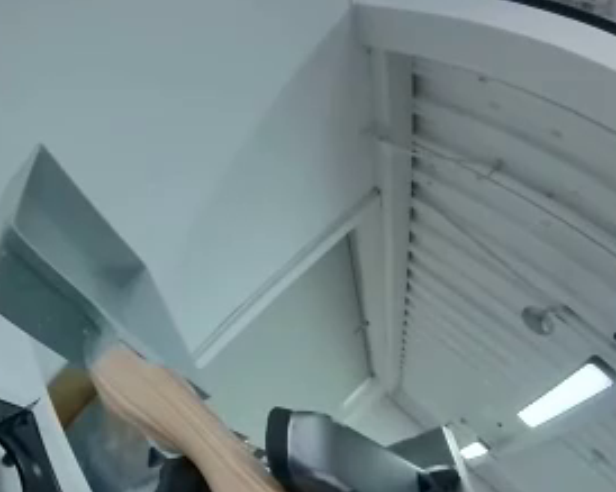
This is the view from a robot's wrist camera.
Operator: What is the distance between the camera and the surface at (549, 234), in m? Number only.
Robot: 1.69
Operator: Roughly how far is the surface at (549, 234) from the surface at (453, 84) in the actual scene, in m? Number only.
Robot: 0.94
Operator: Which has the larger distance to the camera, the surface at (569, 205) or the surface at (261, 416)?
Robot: surface at (261, 416)
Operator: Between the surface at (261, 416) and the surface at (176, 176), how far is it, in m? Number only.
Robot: 2.63
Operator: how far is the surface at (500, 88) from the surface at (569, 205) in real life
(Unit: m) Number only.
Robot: 0.66
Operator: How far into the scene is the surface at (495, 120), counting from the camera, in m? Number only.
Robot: 1.64
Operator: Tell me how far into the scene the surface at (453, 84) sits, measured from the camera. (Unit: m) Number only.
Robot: 1.71
